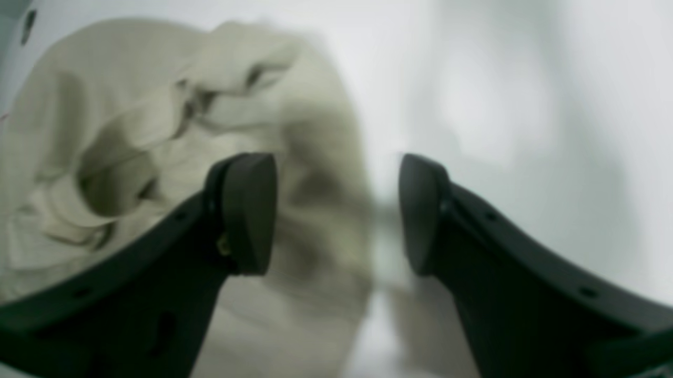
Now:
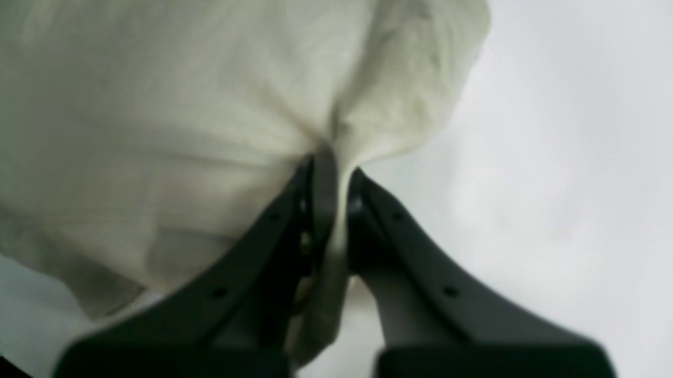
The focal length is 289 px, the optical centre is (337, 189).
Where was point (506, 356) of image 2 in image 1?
on the gripper
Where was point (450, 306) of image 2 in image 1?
on the gripper
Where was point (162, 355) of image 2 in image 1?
on the gripper
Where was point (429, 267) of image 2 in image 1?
on the gripper
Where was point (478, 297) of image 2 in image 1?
on the gripper
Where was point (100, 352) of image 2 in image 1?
on the gripper
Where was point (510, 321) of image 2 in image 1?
on the gripper
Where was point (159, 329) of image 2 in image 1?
on the gripper
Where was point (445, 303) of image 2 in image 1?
on the gripper
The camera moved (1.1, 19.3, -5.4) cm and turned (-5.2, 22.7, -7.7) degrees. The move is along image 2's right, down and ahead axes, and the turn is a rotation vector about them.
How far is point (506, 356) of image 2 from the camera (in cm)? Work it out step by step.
Same point in image 1: it moves with the camera, so can't triangulate
Depth by eye: about 4.0 cm
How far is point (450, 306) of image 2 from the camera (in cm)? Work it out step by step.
Same point in image 1: it moves with the camera, so can't triangulate
Depth by eye: about 5.4 cm
